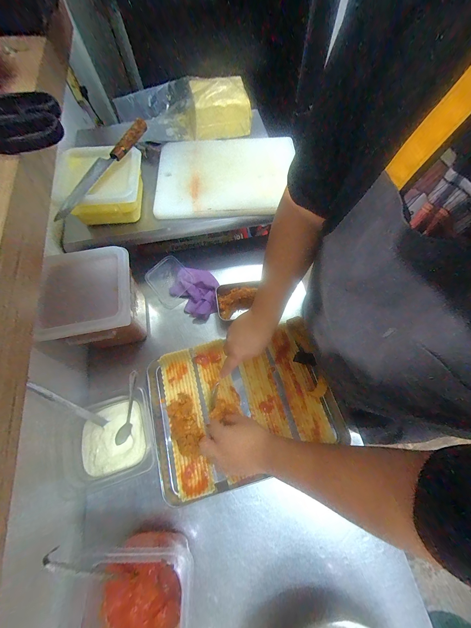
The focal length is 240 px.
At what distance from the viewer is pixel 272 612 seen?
418 millimetres

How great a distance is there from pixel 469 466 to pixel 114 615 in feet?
1.83

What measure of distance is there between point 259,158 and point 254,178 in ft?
0.26

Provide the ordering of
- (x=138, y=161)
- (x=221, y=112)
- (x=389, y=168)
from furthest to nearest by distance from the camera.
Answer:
(x=221, y=112), (x=138, y=161), (x=389, y=168)

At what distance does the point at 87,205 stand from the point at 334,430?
731mm

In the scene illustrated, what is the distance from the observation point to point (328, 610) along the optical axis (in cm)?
41.2

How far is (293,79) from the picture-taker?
71.2 centimetres

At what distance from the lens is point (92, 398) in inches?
23.00

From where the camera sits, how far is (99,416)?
19.74 inches

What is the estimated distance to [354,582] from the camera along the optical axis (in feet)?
1.41

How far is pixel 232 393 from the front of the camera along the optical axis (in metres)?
0.55

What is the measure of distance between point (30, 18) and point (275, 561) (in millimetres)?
852

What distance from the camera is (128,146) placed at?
1.866 feet

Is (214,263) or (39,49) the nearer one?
(39,49)

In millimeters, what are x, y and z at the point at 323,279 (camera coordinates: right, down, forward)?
(118, -46, 315)

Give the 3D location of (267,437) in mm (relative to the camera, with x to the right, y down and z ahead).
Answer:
(57, 222, 423)

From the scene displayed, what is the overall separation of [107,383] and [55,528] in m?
0.28

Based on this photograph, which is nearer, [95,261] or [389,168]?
[389,168]

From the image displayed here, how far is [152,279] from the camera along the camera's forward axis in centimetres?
67.7

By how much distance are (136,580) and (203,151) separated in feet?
3.21

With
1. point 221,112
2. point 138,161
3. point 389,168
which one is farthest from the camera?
point 221,112

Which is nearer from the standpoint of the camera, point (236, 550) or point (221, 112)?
point (236, 550)

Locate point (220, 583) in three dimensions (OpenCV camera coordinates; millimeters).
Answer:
(-28, 501, 437)
